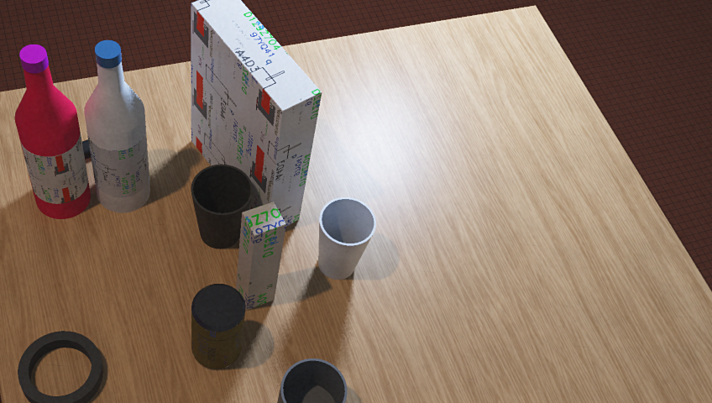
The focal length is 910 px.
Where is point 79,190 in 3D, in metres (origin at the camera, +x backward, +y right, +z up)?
(-1.255, -0.382, 0.016)

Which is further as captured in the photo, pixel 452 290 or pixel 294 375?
pixel 452 290

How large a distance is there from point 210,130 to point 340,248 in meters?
0.27

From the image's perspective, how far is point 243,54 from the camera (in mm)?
1122

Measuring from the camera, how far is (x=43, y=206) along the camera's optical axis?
1.27 metres

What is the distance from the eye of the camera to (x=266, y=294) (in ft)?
4.06

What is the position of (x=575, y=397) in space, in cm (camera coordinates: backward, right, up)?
(-125.1, 30.3, -27.0)

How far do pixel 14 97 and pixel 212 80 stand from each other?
0.38 meters

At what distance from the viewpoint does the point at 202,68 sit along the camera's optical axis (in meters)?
1.23

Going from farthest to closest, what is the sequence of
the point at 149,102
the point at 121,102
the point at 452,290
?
the point at 149,102
the point at 452,290
the point at 121,102

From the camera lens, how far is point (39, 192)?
4.073 ft

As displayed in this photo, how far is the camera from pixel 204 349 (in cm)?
114.9

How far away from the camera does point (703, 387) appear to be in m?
1.29

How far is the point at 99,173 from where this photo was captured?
1.24 metres

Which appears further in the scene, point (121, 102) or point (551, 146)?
point (551, 146)

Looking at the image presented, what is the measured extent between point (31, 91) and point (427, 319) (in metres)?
0.61

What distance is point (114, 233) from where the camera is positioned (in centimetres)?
128.6

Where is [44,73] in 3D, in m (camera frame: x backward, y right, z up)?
(-1.075, -0.369, 0.152)

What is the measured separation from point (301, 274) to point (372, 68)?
421 millimetres

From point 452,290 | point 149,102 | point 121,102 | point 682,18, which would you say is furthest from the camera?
point 682,18

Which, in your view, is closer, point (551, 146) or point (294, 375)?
point (294, 375)

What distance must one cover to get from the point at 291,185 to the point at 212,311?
0.23 metres

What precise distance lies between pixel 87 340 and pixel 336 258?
0.34m
